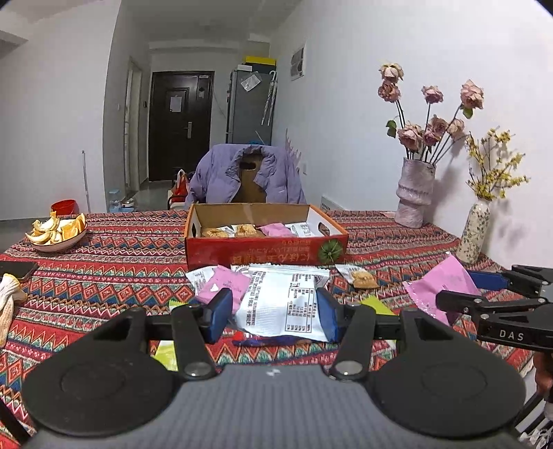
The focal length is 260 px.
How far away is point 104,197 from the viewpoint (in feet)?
7.912

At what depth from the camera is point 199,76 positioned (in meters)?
4.001

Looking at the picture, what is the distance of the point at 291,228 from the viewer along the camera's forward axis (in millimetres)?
686

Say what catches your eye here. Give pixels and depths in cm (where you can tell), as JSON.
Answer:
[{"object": "pale ribbed vase", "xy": [414, 193], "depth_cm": 77.3}, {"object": "pink packet", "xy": [442, 287], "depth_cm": 21.4}, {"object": "white snack packet", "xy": [281, 304]}, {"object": "purple jacket", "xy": [220, 172], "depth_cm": 134.7}, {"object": "slim speckled vase", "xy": [473, 233], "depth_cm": 55.1}, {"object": "shallow bowl", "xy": [58, 246], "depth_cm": 43.7}]

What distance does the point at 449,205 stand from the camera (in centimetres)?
77.4

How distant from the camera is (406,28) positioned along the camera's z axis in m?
0.789

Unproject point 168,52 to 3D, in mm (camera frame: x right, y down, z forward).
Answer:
(-1922, -3232, 3584)

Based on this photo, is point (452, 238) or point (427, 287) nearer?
point (427, 287)

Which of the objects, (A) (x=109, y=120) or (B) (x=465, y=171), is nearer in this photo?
(B) (x=465, y=171)

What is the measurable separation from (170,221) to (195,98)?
172.08 inches

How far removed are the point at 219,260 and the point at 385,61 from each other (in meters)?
1.234

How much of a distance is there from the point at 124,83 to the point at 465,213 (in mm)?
3681

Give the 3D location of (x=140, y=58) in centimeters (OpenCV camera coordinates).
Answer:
(-207.0, -266.5, 295.3)

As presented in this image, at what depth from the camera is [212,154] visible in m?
1.374

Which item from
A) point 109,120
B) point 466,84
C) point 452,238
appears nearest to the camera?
point 466,84

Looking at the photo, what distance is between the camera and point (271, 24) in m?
2.676

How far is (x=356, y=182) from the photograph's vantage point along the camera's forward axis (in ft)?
4.585

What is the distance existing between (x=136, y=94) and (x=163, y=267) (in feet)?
13.430
